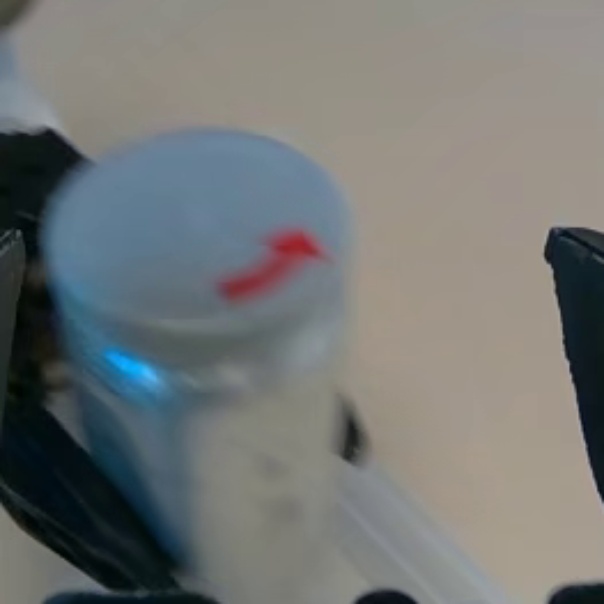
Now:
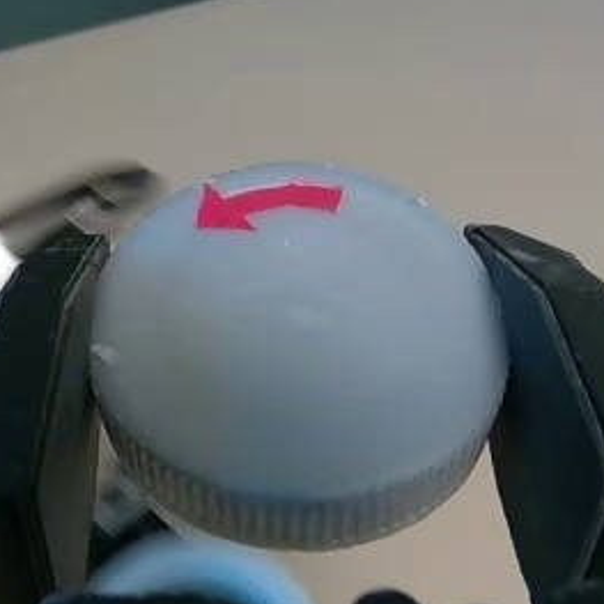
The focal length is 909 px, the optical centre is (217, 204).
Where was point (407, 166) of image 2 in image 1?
[421, 0]
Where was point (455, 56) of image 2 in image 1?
out of view
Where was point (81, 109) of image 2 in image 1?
out of view
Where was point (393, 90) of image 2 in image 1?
out of view
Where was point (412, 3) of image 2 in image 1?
out of view
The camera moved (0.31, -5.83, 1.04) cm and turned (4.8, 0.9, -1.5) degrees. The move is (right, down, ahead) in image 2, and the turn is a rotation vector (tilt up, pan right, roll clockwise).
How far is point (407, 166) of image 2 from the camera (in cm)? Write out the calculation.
Match in image 1: (421, 0)
Lens distortion: small
Without the rotation = (421, 0) rotated by (-4.8, -0.9, 1.5) degrees = (407, 84)
Shift in y = 84 - 166 = -82 px
Pixels from centre = 84 - 204 = -120 px
Depth = (focal length · move down - pixels from centre · move ahead) / shift = (909 · (-5.83) - (-120) · 1.04) / (-82) = (-5299.47 - (-124.8)) / (-82) = -5174.67 / (-82) = 63.1 cm
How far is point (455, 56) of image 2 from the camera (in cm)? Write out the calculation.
Match in image 1: out of view, so can't triangulate
Depth ≈ 78.1 cm
